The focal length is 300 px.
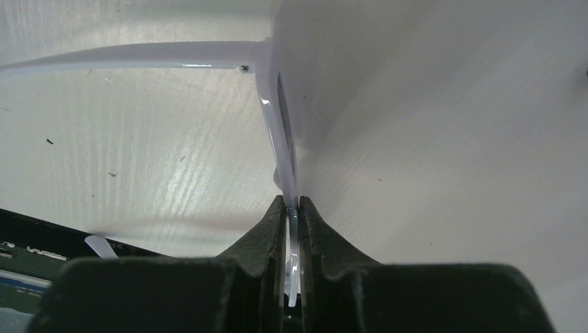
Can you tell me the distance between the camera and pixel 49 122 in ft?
0.50

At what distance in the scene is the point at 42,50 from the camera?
0.418ft

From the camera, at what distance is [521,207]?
0.18 meters

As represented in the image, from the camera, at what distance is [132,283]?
0.03 meters

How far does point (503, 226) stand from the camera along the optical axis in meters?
0.19

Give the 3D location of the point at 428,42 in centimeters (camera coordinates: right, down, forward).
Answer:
(5.3, -5.0, 11.9)

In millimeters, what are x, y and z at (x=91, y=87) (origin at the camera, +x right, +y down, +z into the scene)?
(-96, -37, 138)

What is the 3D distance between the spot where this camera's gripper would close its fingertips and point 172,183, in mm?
76

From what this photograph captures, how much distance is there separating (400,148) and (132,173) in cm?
15.0

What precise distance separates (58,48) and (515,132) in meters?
0.21

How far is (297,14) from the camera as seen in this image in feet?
0.38

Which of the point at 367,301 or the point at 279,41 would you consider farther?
the point at 279,41

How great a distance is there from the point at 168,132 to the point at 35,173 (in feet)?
0.31

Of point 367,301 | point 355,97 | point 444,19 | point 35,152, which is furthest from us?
point 35,152

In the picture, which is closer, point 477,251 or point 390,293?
point 390,293

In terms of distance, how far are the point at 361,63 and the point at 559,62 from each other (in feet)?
0.27

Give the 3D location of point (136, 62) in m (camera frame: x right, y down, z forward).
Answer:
(-0.069, -0.044, 0.126)

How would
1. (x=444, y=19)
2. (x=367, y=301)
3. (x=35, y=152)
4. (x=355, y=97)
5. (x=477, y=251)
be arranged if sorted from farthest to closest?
(x=477, y=251) → (x=35, y=152) → (x=355, y=97) → (x=444, y=19) → (x=367, y=301)

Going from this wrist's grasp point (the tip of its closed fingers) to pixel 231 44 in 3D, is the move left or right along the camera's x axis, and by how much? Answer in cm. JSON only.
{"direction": "left", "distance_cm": 2.5}

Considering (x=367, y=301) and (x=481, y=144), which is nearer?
(x=367, y=301)

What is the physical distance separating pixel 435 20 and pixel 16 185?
245 millimetres

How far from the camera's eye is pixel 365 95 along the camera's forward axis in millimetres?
135

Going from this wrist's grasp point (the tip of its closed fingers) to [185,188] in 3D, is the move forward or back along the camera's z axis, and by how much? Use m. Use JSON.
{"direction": "forward", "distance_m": 0.028}

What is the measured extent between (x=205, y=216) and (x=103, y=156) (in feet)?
0.22

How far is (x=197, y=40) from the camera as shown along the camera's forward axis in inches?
4.81

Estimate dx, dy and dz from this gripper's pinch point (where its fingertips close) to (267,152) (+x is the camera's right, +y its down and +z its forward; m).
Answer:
(-0.013, -0.025, 0.008)

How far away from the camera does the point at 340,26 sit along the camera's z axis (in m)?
0.12
